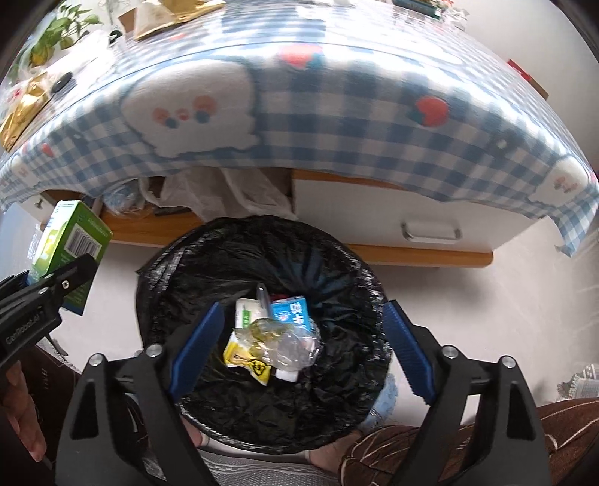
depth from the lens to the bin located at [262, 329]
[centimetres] approximately 37.1cm
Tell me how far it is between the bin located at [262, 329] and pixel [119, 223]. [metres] approximately 0.380m
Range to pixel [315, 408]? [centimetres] approximately 22.6cm
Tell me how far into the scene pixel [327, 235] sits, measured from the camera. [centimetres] approximately 27.1cm
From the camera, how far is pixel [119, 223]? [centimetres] approximately 37.7cm
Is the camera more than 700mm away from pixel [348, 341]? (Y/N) N
